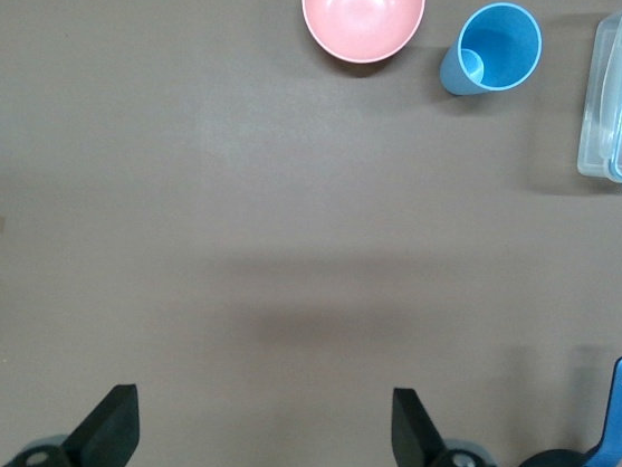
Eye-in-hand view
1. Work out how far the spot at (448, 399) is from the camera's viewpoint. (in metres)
approximately 0.597 metres
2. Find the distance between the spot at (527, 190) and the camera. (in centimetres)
approximately 55.9 centimetres
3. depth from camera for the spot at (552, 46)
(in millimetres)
approximately 536 millimetres
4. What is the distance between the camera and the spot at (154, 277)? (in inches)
approximately 22.4 inches
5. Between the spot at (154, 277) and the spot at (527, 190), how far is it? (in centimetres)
approximately 49.8 centimetres
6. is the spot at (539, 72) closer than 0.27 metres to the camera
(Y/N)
N
